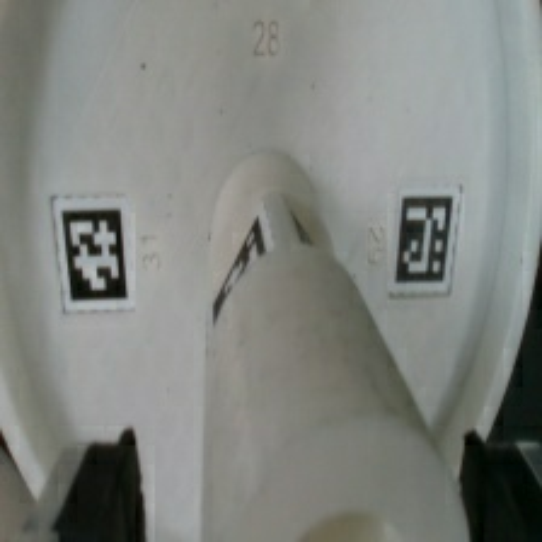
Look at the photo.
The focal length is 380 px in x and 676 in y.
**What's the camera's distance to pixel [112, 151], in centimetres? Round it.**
About 13 centimetres.

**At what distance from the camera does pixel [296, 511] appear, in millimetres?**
About 53 millimetres.

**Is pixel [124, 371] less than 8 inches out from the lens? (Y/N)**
Y.

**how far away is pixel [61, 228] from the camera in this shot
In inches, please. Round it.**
About 5 inches.

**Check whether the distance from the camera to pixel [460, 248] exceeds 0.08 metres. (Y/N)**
Y.

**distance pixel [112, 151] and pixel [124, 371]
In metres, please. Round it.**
About 0.05 metres.

